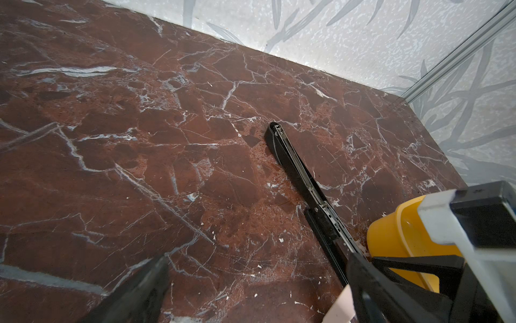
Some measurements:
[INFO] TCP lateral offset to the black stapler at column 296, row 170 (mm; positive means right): +60
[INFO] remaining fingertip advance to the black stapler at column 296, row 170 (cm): 17
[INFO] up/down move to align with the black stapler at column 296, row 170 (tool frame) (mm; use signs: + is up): -44
